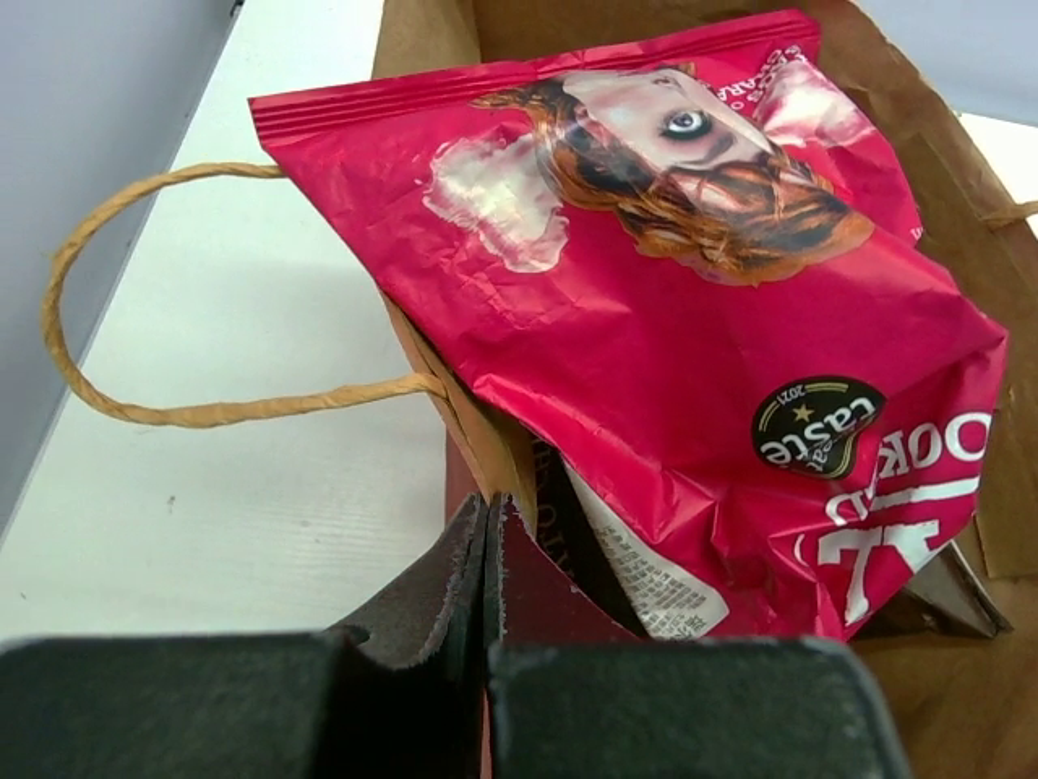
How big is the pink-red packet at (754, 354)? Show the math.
Actual span ≈ 18.3 cm
Opposite edges: (521, 62), (922, 565)
Apparent span = sqrt((922 - 521)^2 + (565 - 62)^2) = 643 px
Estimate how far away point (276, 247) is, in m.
0.443
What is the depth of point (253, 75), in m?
0.500
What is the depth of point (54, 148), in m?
0.391
